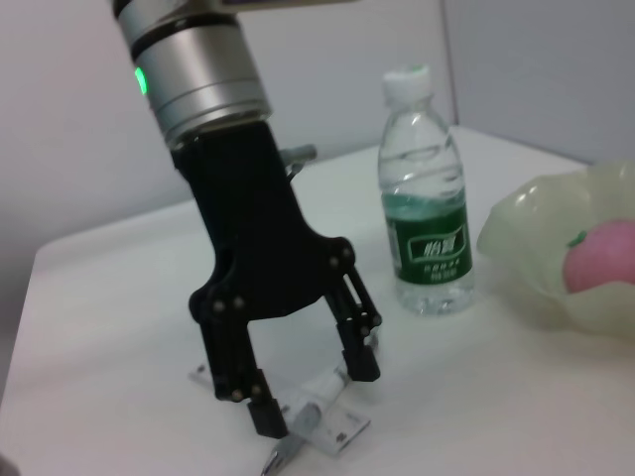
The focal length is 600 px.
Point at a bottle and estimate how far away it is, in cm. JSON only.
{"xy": [427, 227], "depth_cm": 41.1}
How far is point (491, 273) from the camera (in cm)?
48.6
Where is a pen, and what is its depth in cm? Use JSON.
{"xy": [291, 448], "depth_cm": 34.5}
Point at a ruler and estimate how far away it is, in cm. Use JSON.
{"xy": [333, 427], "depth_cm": 35.4}
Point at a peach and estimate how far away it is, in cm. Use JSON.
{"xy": [603, 260], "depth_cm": 38.3}
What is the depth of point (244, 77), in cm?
27.7
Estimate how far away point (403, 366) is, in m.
0.401
